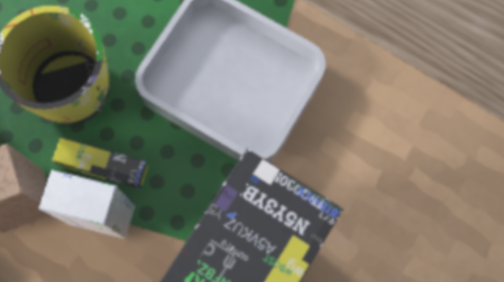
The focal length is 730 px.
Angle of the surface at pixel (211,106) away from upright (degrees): 90
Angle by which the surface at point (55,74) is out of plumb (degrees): 89
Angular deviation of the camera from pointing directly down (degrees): 13
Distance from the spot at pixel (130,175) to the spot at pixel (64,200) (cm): 7.3
